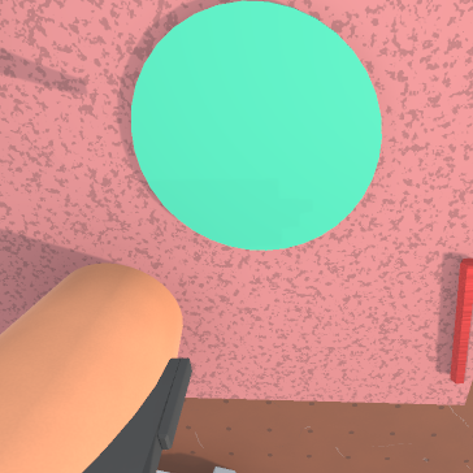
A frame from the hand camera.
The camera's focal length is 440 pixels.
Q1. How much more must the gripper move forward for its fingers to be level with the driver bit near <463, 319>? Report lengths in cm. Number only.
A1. 7.8

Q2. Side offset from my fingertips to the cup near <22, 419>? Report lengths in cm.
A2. 8.1 left

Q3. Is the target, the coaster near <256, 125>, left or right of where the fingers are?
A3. left

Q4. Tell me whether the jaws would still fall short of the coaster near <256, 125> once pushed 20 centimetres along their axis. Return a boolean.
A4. false

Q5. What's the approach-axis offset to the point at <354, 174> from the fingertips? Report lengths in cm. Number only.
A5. 8.3

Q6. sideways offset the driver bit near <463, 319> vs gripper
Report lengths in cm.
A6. 6.0 right

